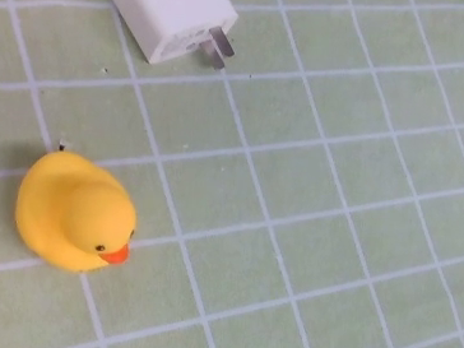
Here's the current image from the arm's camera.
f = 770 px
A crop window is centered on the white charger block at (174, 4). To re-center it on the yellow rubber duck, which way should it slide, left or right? Left
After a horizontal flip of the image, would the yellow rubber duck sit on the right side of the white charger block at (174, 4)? Yes
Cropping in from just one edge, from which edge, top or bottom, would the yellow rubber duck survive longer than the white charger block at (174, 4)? Top
